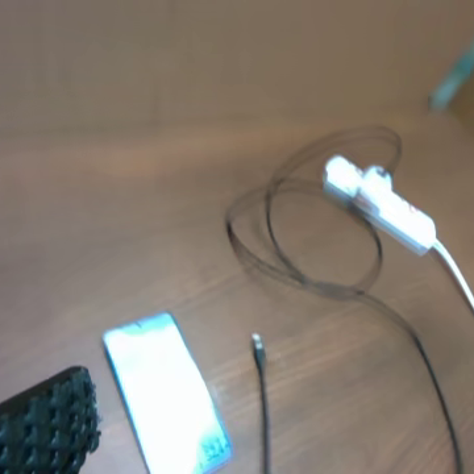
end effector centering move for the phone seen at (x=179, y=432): Left: 118 millimeters, then down: 277 millimeters.
